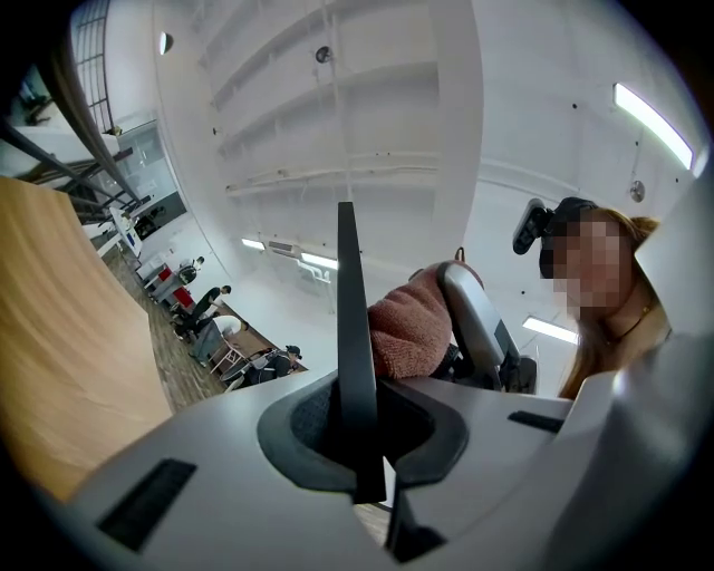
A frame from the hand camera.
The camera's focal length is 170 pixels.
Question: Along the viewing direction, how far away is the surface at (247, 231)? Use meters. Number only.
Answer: 4.932

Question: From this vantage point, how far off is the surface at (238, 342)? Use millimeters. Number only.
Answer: 3710

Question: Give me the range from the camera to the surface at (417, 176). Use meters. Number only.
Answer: 1.928

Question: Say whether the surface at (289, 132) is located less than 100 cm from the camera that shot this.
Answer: No

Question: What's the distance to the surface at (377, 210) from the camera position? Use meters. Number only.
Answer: 2.528

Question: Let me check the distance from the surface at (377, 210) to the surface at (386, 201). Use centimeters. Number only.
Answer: 21.6

